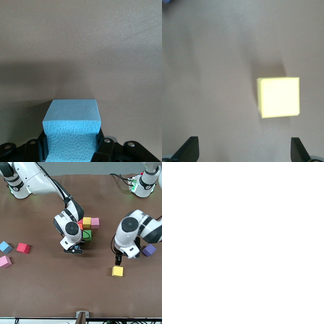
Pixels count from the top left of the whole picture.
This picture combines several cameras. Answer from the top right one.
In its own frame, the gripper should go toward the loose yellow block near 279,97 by 5 cm to the right and 4 cm up.
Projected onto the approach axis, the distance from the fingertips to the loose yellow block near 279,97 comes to 9 cm.
